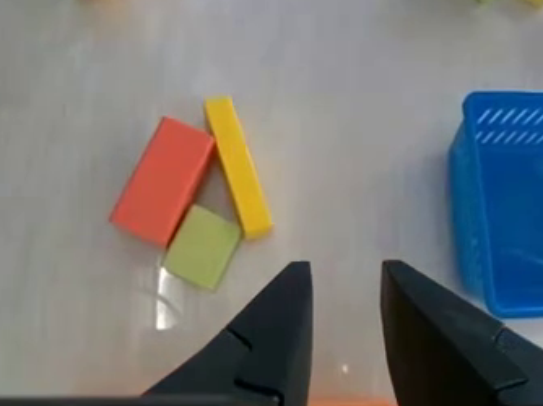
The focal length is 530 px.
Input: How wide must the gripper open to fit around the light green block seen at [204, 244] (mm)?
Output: 30mm
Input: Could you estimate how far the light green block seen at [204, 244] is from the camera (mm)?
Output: 272mm
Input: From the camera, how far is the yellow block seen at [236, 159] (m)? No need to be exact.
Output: 0.28m
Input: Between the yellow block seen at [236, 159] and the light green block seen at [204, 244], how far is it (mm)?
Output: 47mm
